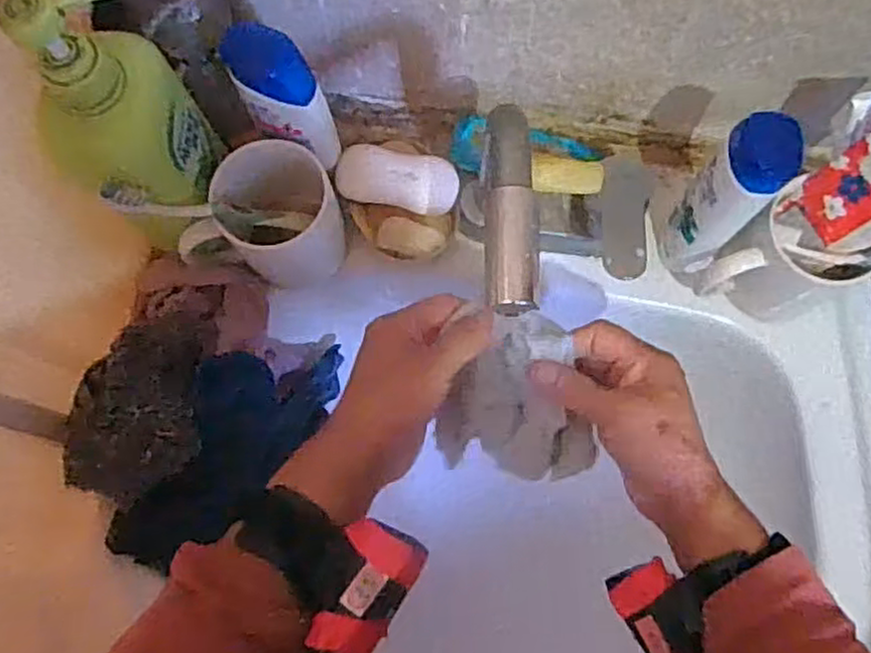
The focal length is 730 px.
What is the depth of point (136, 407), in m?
0.494
